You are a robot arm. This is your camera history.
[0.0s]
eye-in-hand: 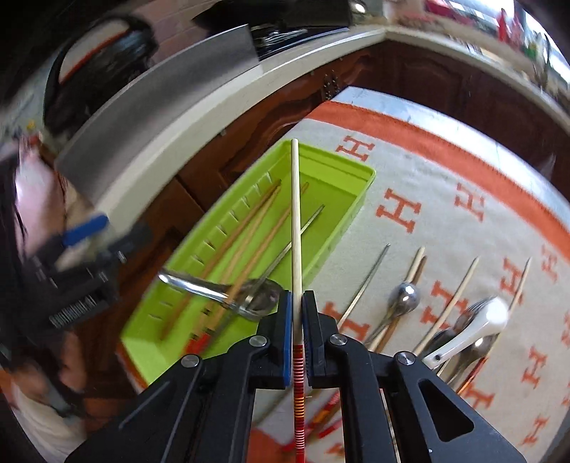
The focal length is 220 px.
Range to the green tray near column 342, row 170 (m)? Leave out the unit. 0.224
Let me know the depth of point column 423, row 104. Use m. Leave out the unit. 0.605
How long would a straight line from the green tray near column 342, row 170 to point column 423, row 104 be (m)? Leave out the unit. 0.742
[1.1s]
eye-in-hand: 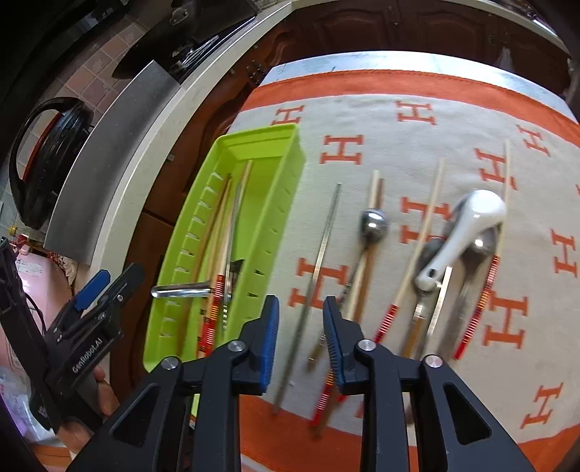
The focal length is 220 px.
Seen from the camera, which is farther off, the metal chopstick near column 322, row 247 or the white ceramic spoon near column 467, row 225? metal chopstick
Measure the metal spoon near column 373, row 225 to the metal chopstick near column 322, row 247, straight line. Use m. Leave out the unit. 0.050
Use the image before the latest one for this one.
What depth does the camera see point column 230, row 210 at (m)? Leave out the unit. 0.225
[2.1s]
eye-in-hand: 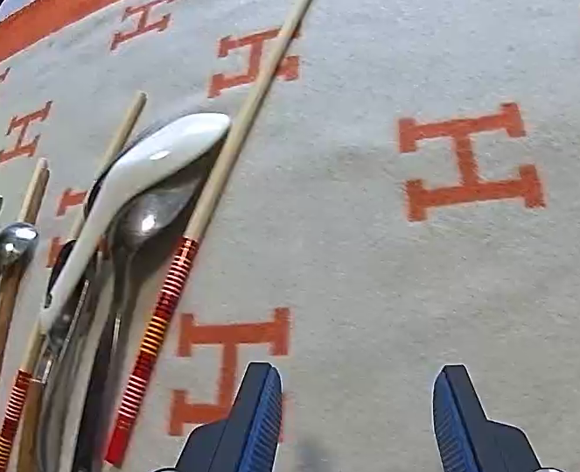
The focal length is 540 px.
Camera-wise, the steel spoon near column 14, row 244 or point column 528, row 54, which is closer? point column 528, row 54
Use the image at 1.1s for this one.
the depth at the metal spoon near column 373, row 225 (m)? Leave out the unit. 0.178
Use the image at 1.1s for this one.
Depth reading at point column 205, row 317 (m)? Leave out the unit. 0.206
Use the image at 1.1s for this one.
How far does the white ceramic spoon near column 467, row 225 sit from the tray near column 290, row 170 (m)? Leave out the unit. 0.167
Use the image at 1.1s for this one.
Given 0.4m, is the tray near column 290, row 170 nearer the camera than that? Yes
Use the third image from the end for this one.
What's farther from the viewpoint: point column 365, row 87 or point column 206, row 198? point column 365, row 87
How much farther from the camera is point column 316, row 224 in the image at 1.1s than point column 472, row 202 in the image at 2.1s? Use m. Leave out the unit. 0.039
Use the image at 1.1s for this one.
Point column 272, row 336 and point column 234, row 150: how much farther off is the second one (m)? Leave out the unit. 0.170
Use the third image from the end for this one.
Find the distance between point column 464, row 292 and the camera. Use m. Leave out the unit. 0.170
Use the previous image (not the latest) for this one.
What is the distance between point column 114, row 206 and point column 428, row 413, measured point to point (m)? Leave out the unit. 0.358
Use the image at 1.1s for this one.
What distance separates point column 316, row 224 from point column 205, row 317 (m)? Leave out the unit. 0.146
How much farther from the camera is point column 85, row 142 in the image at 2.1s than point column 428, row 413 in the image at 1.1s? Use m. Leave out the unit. 0.232
